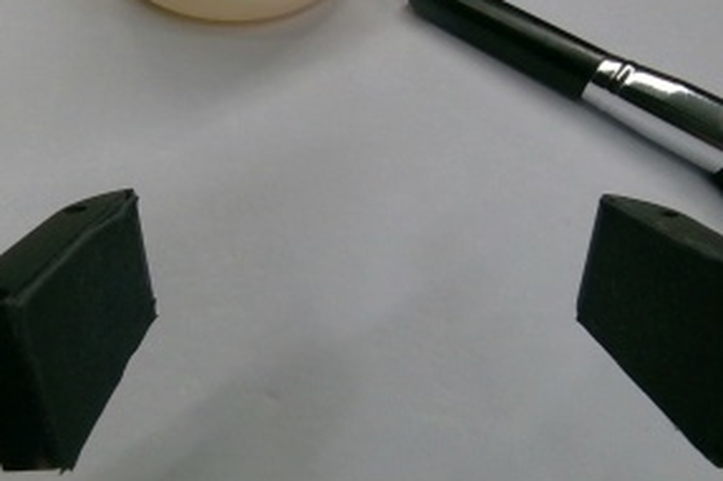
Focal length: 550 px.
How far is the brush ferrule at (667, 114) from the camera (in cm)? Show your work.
Real size ≈ 2.0 cm
Edges: (655, 139), (684, 82)
Apparent size = √((684 - 655)² + (139 - 82)²) = 64 px
Distance = focal length × real size / apparent size = 550 × 2.0 / 64 = 17.2 cm
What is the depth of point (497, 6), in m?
0.20
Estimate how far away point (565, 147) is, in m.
0.19
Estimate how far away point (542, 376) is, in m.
0.14
